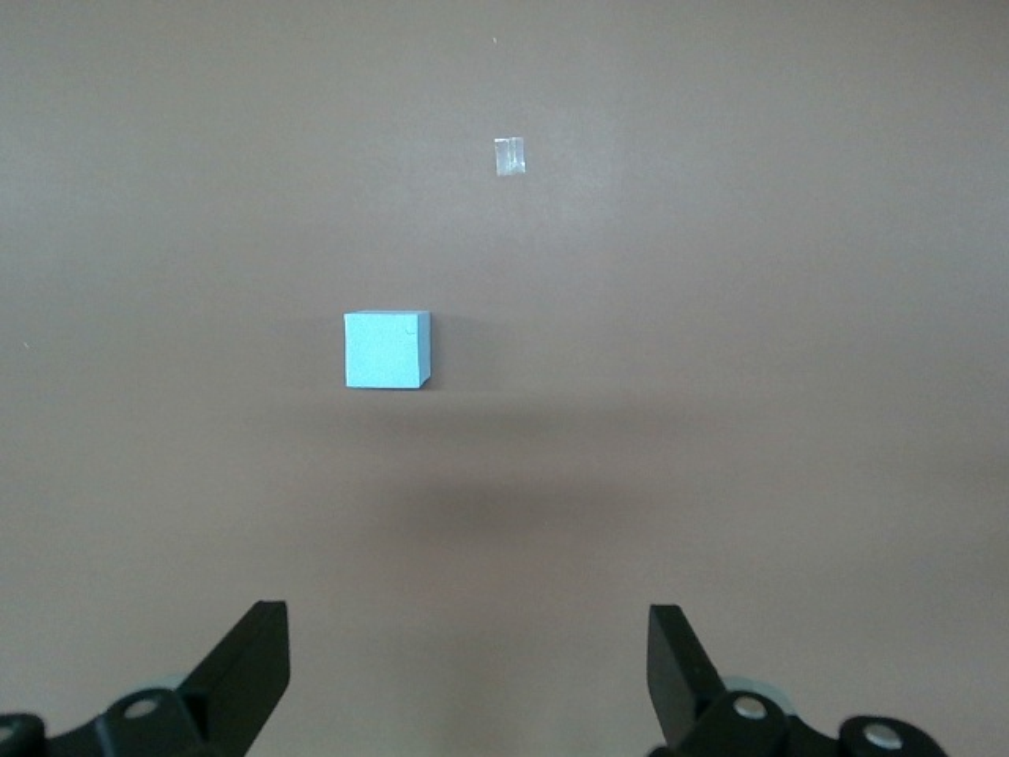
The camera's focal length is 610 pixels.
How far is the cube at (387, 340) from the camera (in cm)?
49.1
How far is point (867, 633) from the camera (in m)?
0.595
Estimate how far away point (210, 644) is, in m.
0.618
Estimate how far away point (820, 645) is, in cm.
59.9
